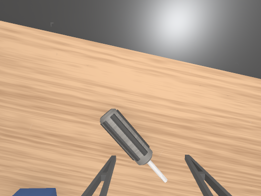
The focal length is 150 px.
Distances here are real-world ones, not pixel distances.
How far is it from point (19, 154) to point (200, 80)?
240 mm

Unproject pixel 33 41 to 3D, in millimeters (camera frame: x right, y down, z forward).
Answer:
(-105, -60, 173)

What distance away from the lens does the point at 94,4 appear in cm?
16.3

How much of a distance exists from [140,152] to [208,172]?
10.0cm

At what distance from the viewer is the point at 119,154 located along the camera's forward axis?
0.19 metres

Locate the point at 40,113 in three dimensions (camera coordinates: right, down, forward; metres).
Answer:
(-0.107, 0.019, 0.186)

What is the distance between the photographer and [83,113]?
0.18 metres

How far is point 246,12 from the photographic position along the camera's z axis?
0.15 meters

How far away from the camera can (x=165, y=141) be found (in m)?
0.18

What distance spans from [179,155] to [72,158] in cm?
13.6

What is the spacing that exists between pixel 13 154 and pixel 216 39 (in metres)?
0.28

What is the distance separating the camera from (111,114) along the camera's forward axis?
0.515ft

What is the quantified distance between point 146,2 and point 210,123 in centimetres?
15.2

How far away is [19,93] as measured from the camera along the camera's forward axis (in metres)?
0.18

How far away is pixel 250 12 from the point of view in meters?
0.15

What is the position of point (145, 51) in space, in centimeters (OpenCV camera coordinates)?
(1.7, -5.1, 16.6)

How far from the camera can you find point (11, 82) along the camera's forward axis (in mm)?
182
